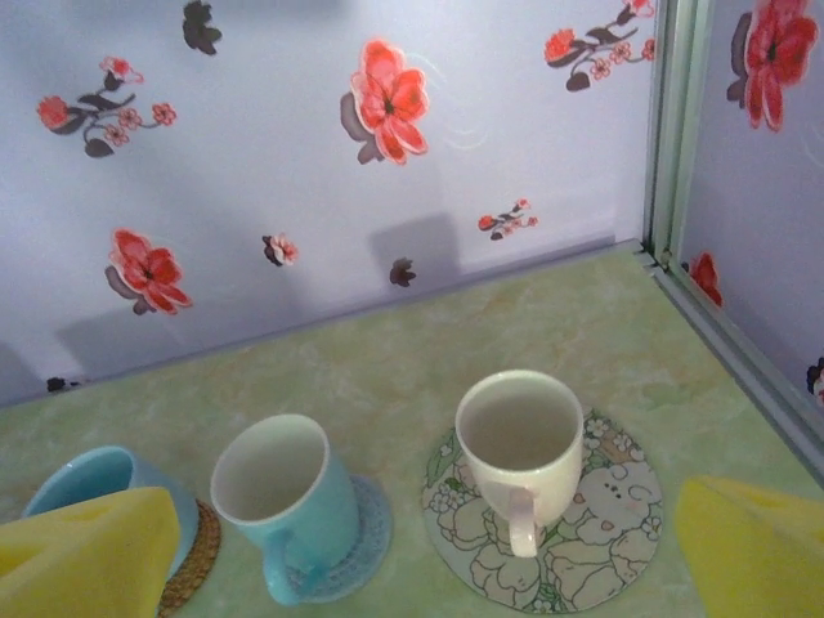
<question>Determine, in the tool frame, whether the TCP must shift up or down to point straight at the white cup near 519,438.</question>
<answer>Down</answer>
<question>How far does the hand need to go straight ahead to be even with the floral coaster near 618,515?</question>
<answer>19.8 centimeters</answer>
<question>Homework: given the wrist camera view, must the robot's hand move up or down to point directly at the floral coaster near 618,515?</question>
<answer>Down</answer>
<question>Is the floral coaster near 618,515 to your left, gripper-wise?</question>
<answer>No</answer>
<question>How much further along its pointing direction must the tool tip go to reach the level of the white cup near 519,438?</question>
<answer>23.5 centimeters</answer>
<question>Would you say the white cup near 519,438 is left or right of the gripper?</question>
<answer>Right</answer>
